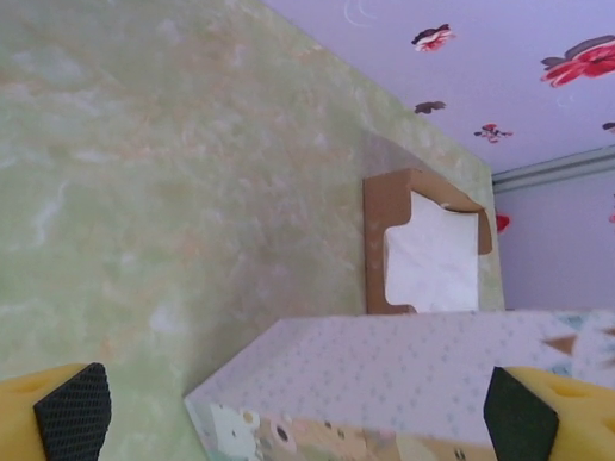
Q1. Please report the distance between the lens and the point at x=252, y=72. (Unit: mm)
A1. 418 millimeters

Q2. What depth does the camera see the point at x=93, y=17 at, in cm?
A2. 30.9 centimeters

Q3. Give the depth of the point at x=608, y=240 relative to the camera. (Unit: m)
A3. 0.760 meters

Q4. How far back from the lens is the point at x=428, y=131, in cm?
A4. 67.4 centimeters

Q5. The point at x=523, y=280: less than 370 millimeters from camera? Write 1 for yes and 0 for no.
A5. 0

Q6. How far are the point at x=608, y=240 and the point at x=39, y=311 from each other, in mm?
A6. 806 millimeters

